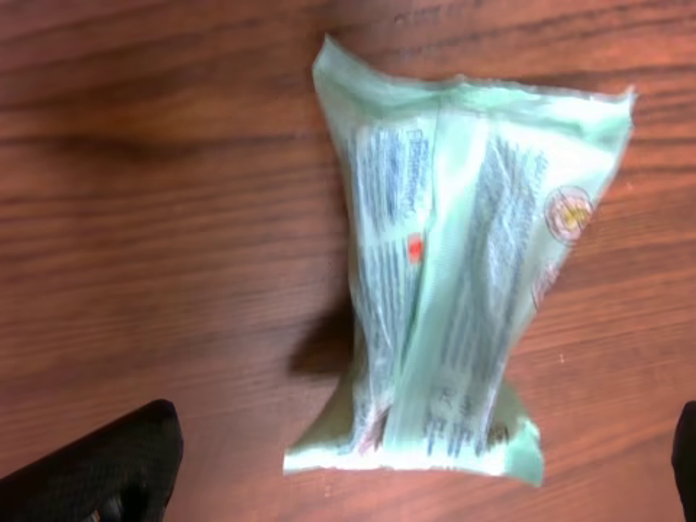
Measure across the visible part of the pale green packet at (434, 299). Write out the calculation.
Real size ≈ 11.5 cm
Edge pixels: (404, 468), (474, 83)
Apparent size = √((474 − 404)² + (468 − 83)²) = 391 px
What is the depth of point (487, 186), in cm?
11.1
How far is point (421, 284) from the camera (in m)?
0.115
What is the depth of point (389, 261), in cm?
11.1
